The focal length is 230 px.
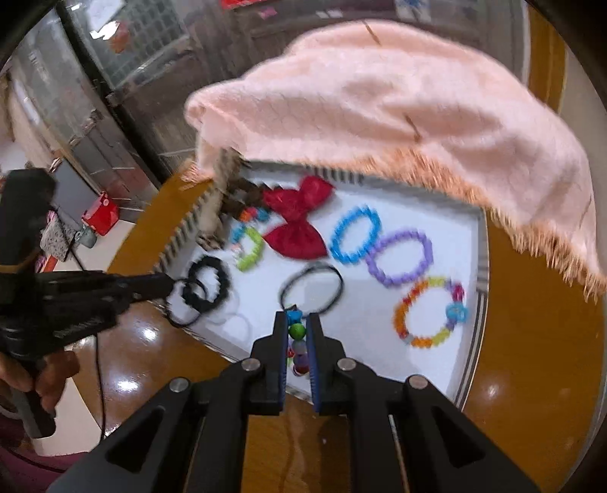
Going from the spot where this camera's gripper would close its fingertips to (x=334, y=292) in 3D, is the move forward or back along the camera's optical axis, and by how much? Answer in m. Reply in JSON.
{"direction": "forward", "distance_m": 0.088}

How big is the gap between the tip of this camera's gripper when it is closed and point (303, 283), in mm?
101

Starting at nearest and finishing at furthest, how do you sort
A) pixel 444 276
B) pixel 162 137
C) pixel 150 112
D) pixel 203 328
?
pixel 444 276
pixel 203 328
pixel 150 112
pixel 162 137

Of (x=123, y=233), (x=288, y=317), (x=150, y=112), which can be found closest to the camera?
(x=288, y=317)

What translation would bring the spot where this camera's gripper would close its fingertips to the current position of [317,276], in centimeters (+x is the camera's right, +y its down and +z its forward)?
(2.3, -1.9, 10.0)

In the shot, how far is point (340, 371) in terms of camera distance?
7.4 centimetres

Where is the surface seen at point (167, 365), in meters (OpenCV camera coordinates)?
(-0.143, 0.120, 0.216)

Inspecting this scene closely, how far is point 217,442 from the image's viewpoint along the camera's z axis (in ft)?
0.144

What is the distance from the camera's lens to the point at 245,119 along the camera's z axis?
358mm

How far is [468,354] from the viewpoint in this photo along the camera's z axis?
0.137m

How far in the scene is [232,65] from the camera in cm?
51.8

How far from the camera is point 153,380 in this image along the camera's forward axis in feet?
0.687

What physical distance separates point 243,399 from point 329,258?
7.30 inches

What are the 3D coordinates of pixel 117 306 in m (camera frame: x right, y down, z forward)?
(-0.113, 0.031, 0.116)

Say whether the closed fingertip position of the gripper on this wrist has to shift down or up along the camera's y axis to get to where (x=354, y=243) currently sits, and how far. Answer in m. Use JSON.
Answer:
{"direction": "up", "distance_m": 0.053}

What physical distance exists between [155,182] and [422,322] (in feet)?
5.014

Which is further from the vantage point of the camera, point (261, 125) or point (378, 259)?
point (261, 125)

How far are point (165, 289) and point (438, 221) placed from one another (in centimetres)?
28.5

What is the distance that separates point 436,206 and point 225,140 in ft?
1.119

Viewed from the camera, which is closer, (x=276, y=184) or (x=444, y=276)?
(x=444, y=276)

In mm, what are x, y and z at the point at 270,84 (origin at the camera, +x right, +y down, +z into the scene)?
(-35, -268, 282)

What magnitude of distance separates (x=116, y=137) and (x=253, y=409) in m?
1.473

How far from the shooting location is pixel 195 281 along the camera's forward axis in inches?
9.97

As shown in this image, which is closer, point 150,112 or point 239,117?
point 239,117

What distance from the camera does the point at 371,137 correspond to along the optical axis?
0.301 meters

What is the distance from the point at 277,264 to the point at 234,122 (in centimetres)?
29.8

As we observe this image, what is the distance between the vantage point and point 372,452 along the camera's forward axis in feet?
0.132
